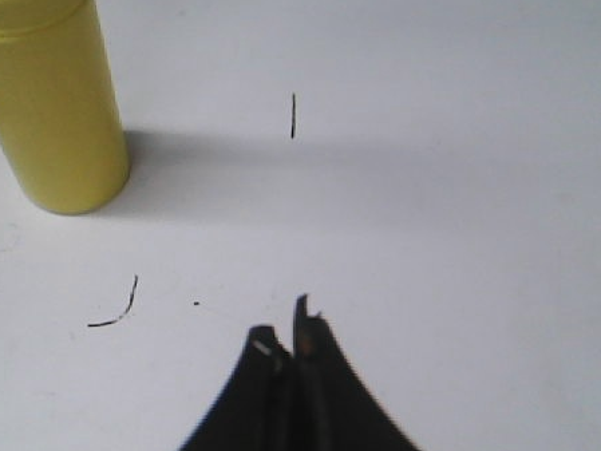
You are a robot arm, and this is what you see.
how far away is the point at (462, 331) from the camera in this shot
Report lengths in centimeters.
Approx. 36.3 centimeters
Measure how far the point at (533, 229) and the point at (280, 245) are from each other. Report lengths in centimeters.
Approx. 15.2 centimeters
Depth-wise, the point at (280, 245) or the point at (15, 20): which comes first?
The point at (15, 20)
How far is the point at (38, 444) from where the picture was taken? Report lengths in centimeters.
Approx. 31.2 centimeters
